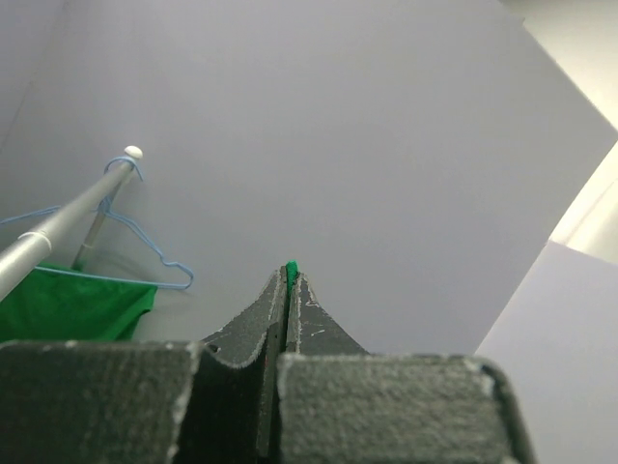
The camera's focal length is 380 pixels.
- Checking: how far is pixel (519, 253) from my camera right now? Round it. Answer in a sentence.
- The camera is 0.98 m from pixel (519, 253).
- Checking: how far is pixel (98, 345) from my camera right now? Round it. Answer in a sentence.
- The camera is 0.03 m from pixel (98, 345).
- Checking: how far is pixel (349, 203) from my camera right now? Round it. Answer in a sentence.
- The camera is 0.81 m from pixel (349, 203).
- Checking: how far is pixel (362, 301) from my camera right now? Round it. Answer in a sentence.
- The camera is 0.91 m from pixel (362, 301).
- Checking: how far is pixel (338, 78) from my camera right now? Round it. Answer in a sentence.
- The camera is 0.73 m from pixel (338, 78).
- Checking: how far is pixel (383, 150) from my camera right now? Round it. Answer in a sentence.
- The camera is 0.79 m from pixel (383, 150).
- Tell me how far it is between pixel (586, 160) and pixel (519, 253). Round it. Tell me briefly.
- Estimated: 0.28 m.
